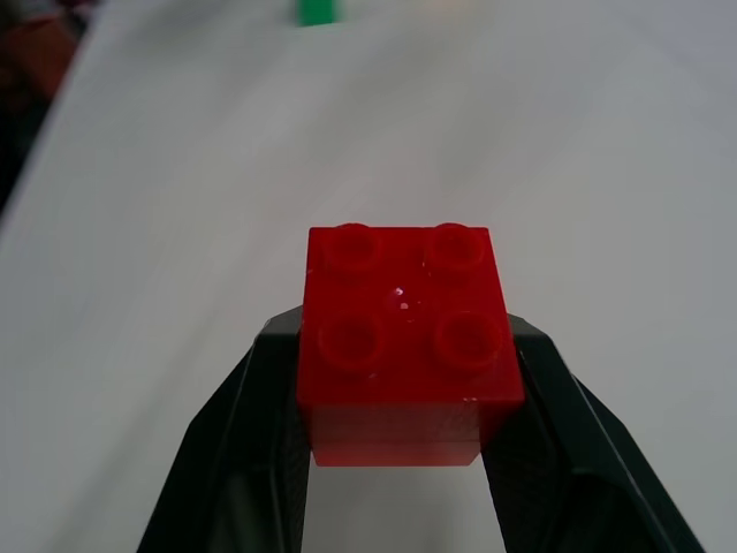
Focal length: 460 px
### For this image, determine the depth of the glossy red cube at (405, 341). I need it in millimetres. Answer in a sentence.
The glossy red cube at (405, 341) appears at a camera distance of 67mm.

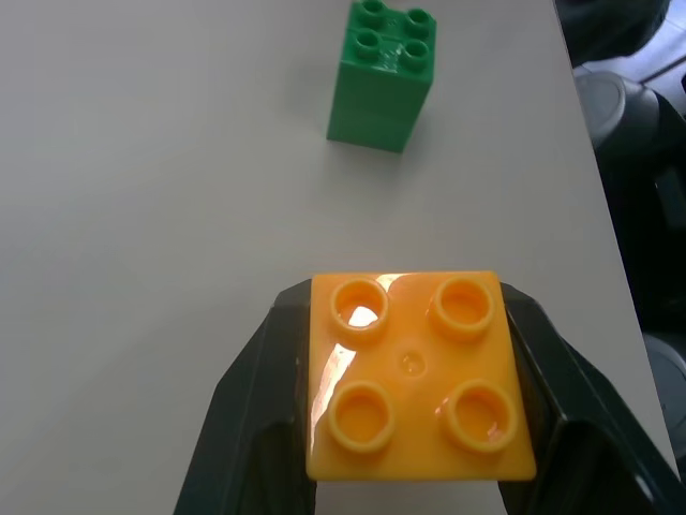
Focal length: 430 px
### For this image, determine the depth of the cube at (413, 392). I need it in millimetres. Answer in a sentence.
The cube at (413, 392) appears at a camera distance of 66mm.

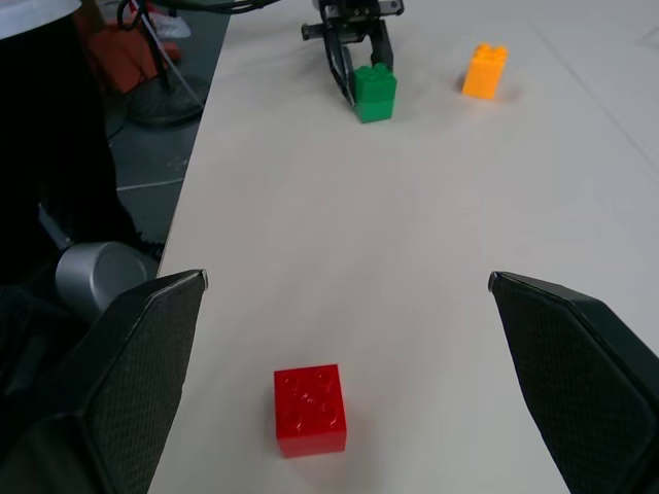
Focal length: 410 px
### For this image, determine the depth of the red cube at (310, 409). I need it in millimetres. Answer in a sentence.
The red cube at (310, 409) appears at a camera distance of 168mm.

